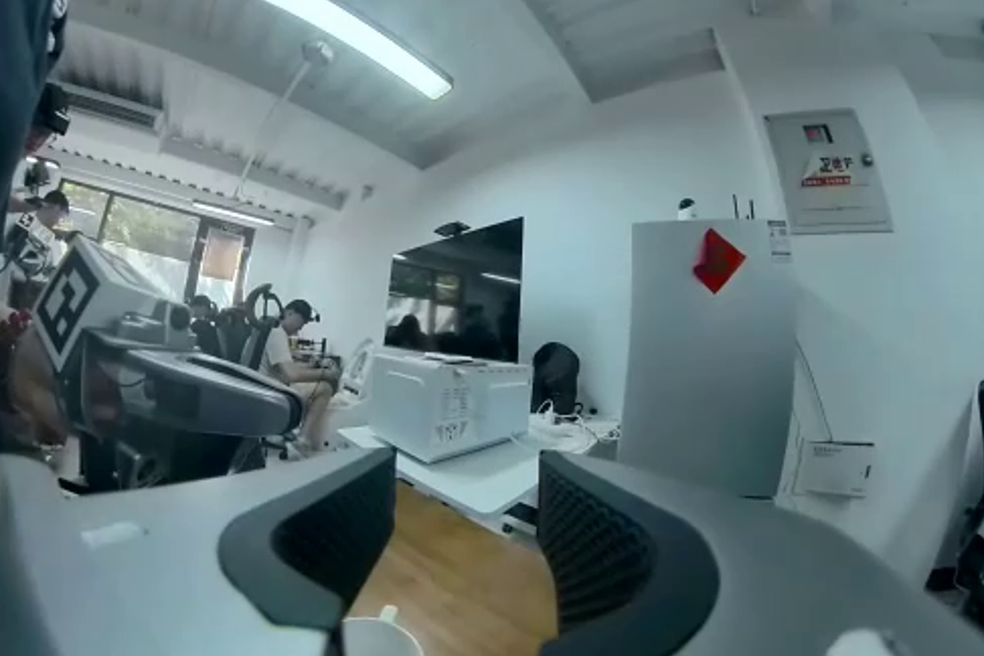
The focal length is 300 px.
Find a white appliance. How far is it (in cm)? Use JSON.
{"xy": [436, 405], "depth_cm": 71.8}
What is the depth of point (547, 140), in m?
1.943
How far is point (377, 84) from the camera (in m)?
2.109
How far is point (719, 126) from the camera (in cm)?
111.7
